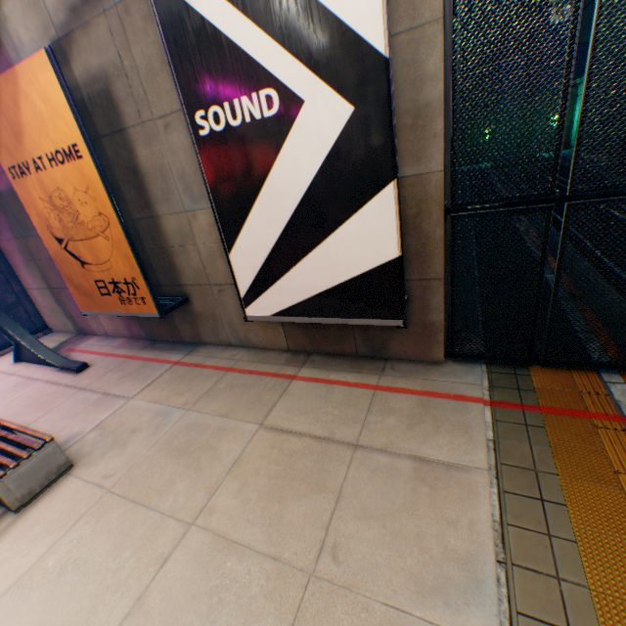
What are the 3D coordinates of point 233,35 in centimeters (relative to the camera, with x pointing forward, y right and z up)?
(347, -88, 307)

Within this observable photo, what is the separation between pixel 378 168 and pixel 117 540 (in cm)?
510

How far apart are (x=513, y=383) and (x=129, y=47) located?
7.80m

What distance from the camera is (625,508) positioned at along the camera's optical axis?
2.94 metres

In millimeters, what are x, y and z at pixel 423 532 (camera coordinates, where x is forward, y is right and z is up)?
(3039, 1068, -2132)

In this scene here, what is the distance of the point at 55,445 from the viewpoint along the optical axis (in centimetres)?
444

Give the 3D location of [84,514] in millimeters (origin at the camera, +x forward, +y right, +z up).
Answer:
(3900, -2846, -2505)

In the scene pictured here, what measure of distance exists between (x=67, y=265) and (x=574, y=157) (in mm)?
8938

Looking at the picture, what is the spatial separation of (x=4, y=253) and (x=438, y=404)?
483 inches

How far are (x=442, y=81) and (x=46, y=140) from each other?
6.25m

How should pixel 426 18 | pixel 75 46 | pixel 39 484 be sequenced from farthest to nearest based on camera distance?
pixel 75 46 > pixel 39 484 > pixel 426 18

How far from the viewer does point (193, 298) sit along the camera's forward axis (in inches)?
274

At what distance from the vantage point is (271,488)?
375 cm

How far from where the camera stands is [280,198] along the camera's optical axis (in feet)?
13.6

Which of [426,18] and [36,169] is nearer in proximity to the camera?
[426,18]

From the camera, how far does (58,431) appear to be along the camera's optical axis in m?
5.48

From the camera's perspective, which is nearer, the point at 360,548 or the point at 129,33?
the point at 360,548

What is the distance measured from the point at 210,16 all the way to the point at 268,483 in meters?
5.42

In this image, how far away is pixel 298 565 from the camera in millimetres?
2973

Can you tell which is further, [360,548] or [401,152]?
[401,152]

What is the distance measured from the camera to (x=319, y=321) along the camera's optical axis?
15.8 ft

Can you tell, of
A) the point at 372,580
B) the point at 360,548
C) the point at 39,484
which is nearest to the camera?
the point at 372,580

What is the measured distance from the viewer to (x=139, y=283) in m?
6.08
